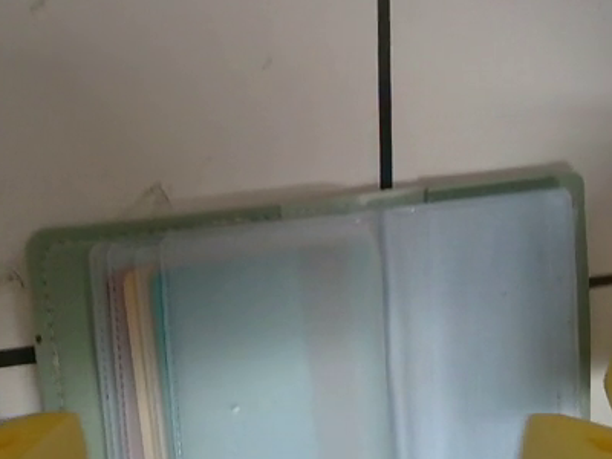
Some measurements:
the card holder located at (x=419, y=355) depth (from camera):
16.8cm.
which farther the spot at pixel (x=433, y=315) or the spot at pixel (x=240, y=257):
The spot at pixel (x=433, y=315).
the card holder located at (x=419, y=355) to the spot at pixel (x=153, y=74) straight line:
10.1cm.
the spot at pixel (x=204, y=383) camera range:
14.1cm.
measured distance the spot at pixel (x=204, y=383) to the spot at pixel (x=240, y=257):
3.1cm.
